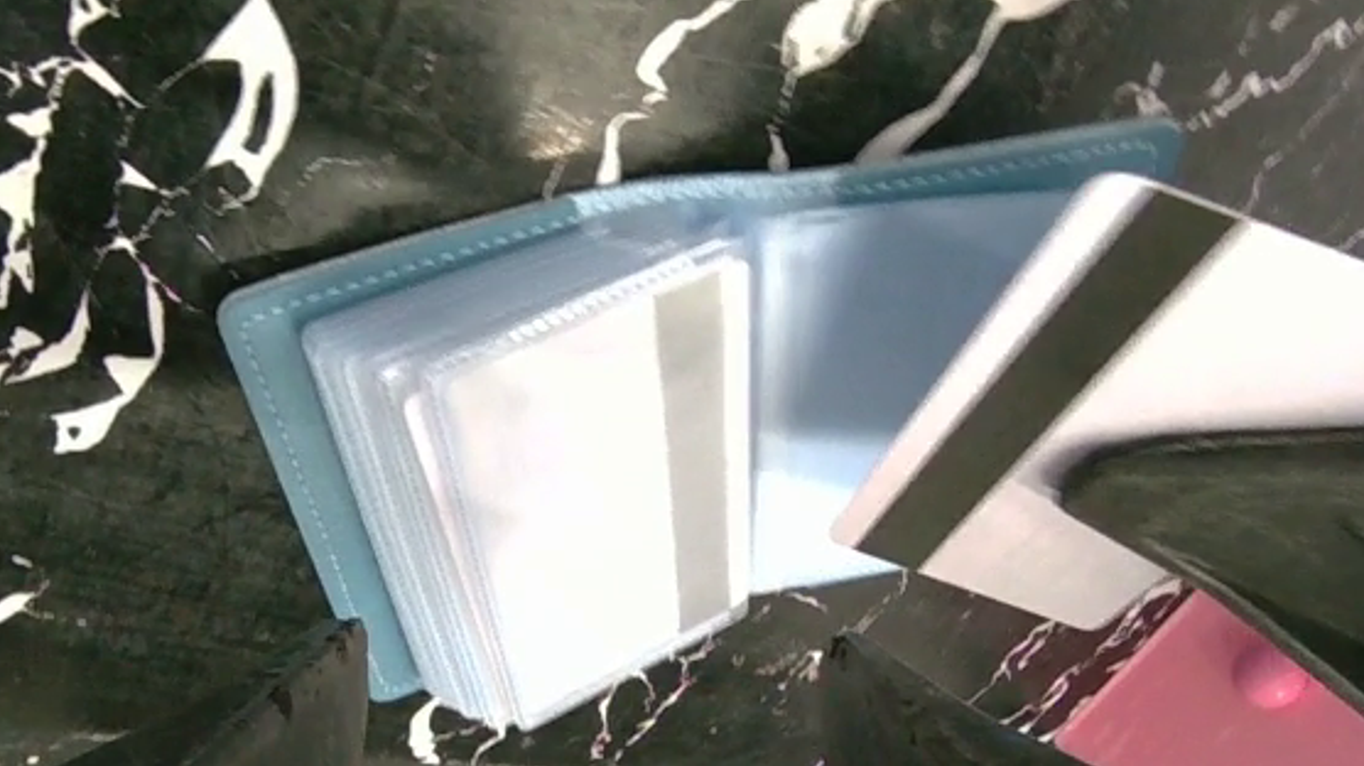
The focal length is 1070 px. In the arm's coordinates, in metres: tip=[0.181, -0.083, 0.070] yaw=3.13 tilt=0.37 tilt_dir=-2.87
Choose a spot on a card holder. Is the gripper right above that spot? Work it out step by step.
Card holder: pixel (872, 251)
Spot straight below the gripper: (514, 488)
Offset right in the picture ≈ 0.067 m
Offset up in the picture ≈ 0.026 m
Picture right, in the arm's axes = (cos(yaw), sin(yaw)) = (cos(3.13), sin(3.13)) = (-1.000, 0.012)
Picture up, in the arm's axes = (-sin(yaw), cos(yaw)) = (-0.012, -1.000)
Move = offset right × picture right + offset up × picture up = 0.067 × (-1.000, 0.012) + 0.026 × (-0.012, -1.000) = (-0.067, -0.025) m
Goal = tip + move = (0.181, -0.083) + (-0.067, -0.025) = (0.114, -0.108) m
Length of the move = √((-0.067)² + (-0.025)²) = 0.072 m
Lined up (within 0.02 m)? 0.072 ≥ 0.02, so no
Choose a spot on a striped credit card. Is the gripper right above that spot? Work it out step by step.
Striped credit card: pixel (1183, 320)
Spot straight below the gripper: (514, 488)
Offset right in the picture ≈ 0.080 m
Offset up in the picture ≈ 0.041 m
Picture right, in the arm's axes = (cos(yaw), sin(yaw)) = (cos(3.13), sin(3.13)) = (-1.000, 0.012)
Picture up, in the arm's axes = (-sin(yaw), cos(yaw)) = (-0.012, -1.000)
Move = offset right × picture right + offset up × picture up = 0.080 × (-1.000, 0.012) + 0.041 × (-0.012, -1.000) = (-0.080, -0.040) m
Goal = tip + move = (0.181, -0.083) + (-0.080, -0.040) = (0.101, -0.123) m
Length of the move = √((-0.080)² + (-0.040)²) = 0.089 m
Lined up (within 0.02 m)? 0.089 ≥ 0.02, so no
